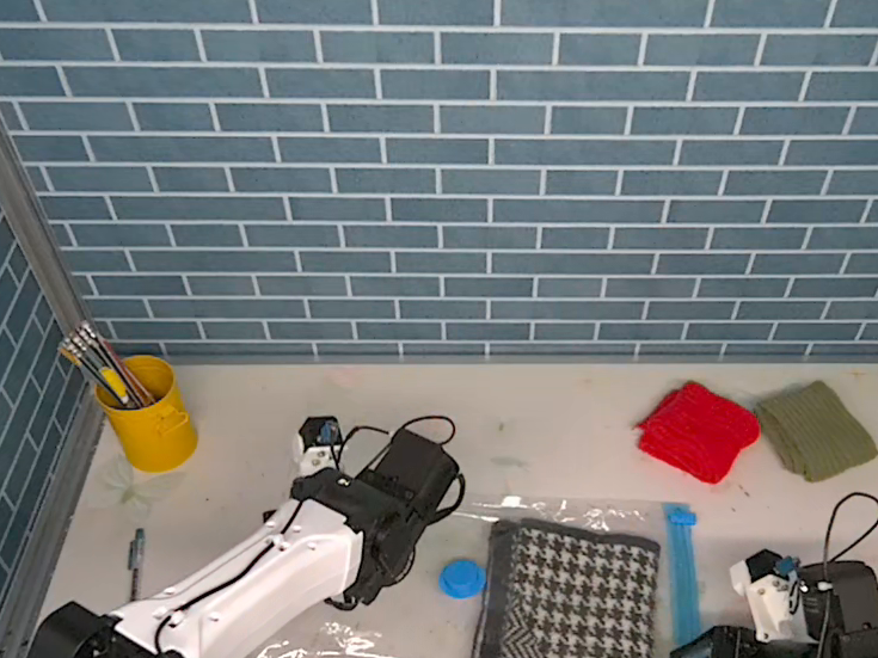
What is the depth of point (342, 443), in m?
0.798
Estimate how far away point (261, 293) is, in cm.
118.1
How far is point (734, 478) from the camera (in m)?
1.095
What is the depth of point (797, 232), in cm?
111.0
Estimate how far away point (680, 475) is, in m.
1.112
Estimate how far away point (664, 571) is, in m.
1.008
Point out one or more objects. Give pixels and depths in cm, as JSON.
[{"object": "olive green knitted scarf", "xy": [810, 426], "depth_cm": 110.1}, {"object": "red knitted scarf", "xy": [699, 431], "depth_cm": 110.1}, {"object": "pencils in cup", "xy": [88, 348], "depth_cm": 101.8}, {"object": "yellow pencil cup", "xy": [159, 437], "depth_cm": 107.0}]
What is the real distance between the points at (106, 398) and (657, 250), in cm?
70.6
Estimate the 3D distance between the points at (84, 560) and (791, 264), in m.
0.955
